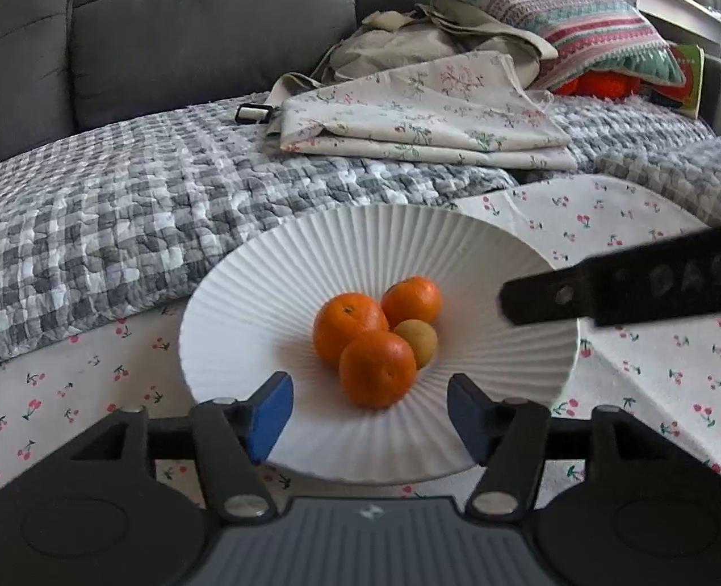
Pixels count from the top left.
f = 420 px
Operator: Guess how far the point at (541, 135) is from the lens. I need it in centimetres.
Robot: 39.5 centimeters
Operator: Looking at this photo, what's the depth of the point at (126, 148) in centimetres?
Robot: 46.1 centimeters
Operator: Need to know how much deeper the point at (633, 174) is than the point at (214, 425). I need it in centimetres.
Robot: 27.1 centimeters
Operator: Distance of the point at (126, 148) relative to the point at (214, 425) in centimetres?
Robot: 50.8 centimeters
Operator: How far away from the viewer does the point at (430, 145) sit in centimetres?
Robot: 37.6 centimeters
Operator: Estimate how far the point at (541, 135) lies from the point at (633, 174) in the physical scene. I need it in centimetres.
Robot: 10.8 centimeters
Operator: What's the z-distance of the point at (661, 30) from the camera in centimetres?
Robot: 101.2 centimeters
